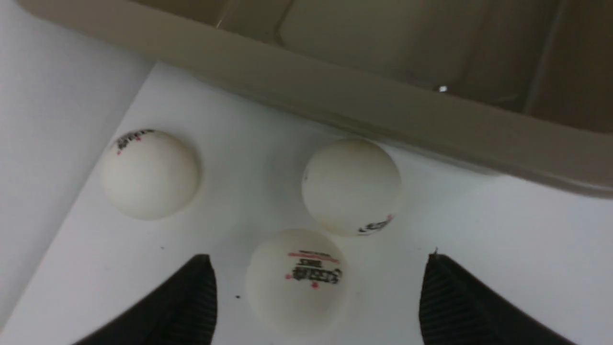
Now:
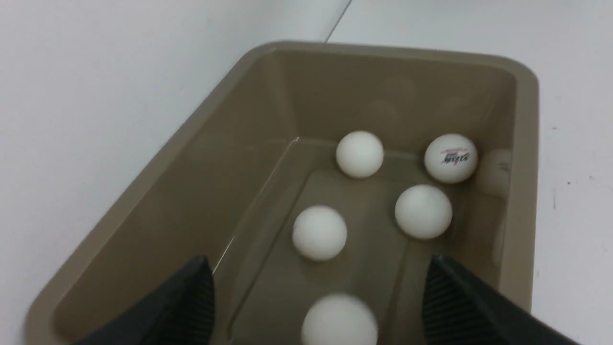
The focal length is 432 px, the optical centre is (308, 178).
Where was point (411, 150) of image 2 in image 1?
out of view
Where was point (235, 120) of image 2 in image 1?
out of view
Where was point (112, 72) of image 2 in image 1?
out of view
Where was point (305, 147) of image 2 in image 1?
out of view
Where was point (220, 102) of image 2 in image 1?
out of view
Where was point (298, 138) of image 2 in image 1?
out of view
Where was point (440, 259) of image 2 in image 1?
on the gripper
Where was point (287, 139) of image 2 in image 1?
out of view
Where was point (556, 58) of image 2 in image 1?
out of view
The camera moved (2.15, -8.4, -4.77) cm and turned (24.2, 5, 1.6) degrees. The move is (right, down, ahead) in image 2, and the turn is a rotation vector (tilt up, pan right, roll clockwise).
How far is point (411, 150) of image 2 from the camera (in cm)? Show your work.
Same point in image 1: out of view, so can't triangulate
Depth by eye ≈ 37.7 cm
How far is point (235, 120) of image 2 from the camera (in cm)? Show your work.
Same point in image 1: out of view, so can't triangulate
Depth by eye ≈ 33.3 cm
